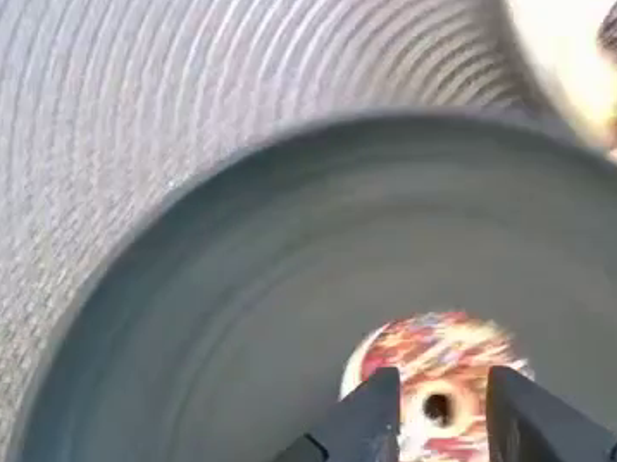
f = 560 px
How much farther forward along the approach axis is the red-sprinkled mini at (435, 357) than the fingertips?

2.7 centimetres

